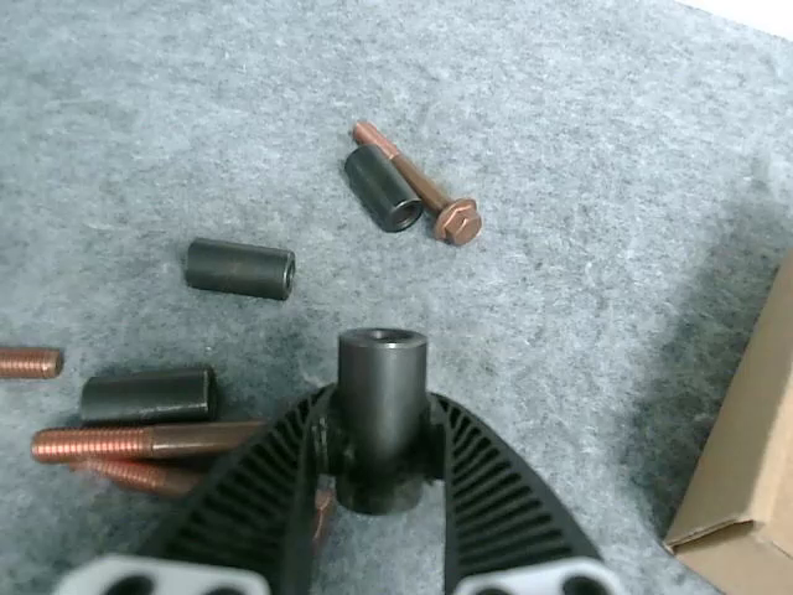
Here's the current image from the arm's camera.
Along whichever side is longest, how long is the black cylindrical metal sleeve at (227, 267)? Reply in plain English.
It's 3.4cm long.
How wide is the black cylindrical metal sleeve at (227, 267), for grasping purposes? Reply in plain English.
I'd estimate 1.6cm.
